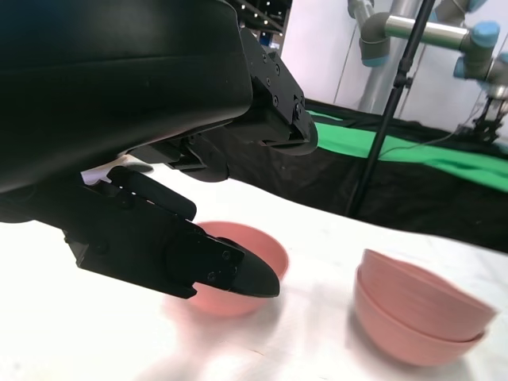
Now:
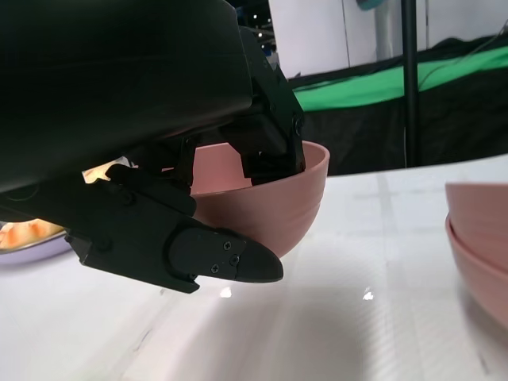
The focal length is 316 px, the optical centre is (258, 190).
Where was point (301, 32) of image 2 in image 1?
[306, 52]
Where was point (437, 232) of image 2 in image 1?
[350, 270]
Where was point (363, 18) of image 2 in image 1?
[361, 66]
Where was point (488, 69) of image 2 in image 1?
[428, 165]
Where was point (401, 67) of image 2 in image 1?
[374, 133]
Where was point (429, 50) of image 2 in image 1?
[399, 125]
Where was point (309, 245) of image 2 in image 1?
hidden
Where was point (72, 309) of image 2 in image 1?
hidden
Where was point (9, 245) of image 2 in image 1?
hidden
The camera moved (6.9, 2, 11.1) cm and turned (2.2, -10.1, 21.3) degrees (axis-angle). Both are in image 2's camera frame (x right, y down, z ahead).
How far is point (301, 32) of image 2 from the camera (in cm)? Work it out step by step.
In image 1: (306, 52)
Lens distortion: small
With the camera's turn undone = (306, 52) rotated by (-2.2, 10.1, -21.3) degrees = (310, 44)
Disparity in y = 44 − 32 = 12 px
Pixels from centre = 44 − 190 = -146 px
Depth = (focal length × move down − pixels from centre × move ahead) ÷ disparity = (316 × 2 − (-146) × 11.1) ÷ 12 = (632 − (-1620.6)) ÷ 12 = 2252.6 ÷ 12 = 187.7 cm
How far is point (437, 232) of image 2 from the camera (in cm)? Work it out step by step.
In image 1: (350, 270)
Lens distortion: small
With the camera's turn undone = (350, 270) rotated by (-2.2, 10.1, -21.3) degrees = (442, 236)
Disparity in x = 442 − 437 = 5 px, too small to triangulate
Depth ≈ 28.0 cm
